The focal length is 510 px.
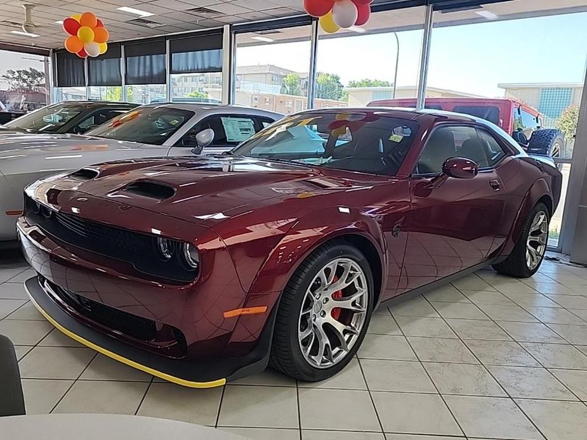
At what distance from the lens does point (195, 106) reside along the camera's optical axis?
4684mm

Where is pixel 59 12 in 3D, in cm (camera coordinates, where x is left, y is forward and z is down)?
(397, 867, -352)

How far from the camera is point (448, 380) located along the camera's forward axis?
2.40 m

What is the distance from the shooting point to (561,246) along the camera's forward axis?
5379mm

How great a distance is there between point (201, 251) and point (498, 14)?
5792 millimetres

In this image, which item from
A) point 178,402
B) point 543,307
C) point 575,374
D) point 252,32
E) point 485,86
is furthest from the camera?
point 252,32

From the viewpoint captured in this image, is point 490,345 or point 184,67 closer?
point 490,345

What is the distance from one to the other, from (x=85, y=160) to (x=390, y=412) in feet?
9.27

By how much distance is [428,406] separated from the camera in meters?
2.17

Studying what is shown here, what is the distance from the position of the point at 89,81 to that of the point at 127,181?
11925 millimetres

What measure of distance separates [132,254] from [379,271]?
115 centimetres

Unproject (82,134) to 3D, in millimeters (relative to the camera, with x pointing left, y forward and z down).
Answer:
(1952, 4742, -791)

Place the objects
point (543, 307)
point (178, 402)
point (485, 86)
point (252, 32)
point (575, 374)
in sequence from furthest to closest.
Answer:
1. point (252, 32)
2. point (485, 86)
3. point (543, 307)
4. point (575, 374)
5. point (178, 402)

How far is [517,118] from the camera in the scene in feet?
19.4

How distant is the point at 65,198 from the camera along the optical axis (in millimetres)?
2242

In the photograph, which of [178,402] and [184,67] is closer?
[178,402]

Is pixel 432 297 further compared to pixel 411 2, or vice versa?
pixel 411 2

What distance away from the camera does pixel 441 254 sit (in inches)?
114

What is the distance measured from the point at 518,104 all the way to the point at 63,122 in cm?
506

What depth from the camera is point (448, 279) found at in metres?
3.16

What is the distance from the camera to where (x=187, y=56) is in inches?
404

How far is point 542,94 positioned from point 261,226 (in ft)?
16.3

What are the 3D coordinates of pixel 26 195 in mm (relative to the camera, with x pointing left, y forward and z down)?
(1368, 2627, -125)
